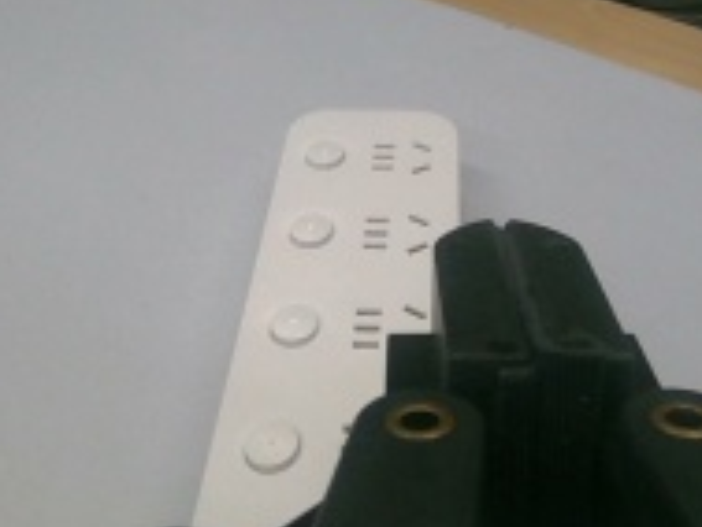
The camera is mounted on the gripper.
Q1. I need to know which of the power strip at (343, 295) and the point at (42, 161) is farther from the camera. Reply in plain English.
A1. When the power strip at (343, 295) and the point at (42, 161) are compared by camera distance, the farther is the point at (42, 161).

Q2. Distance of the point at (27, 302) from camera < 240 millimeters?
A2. No.

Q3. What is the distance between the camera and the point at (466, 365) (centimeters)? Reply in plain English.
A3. The camera is separated from the point at (466, 365) by 8 centimeters.

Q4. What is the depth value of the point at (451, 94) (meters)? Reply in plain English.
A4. The point at (451, 94) appears at a camera distance of 0.40 meters.

